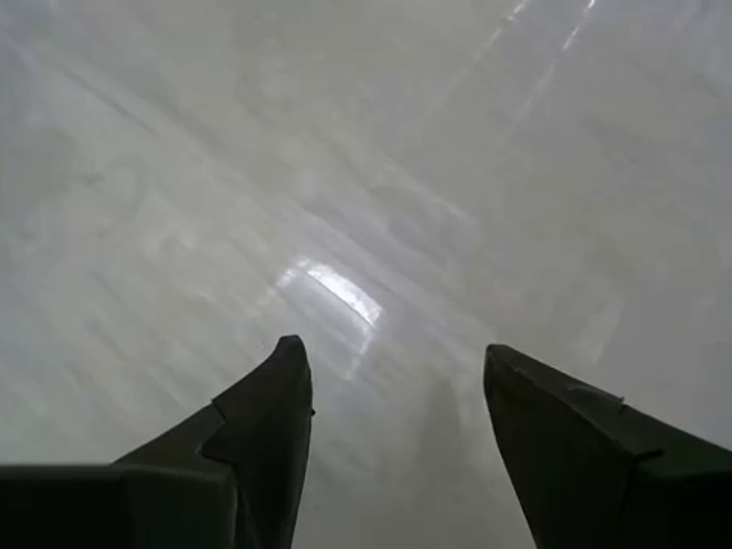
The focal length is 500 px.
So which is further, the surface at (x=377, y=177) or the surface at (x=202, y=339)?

The surface at (x=377, y=177).

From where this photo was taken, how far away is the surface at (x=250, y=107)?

154 millimetres.

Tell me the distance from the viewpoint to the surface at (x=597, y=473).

66 millimetres.

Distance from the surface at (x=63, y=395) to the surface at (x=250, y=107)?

98 millimetres.

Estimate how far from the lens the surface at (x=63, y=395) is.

119 millimetres.

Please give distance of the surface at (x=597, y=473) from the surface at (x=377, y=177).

105 millimetres.

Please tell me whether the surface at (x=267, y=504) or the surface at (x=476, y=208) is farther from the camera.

The surface at (x=476, y=208).

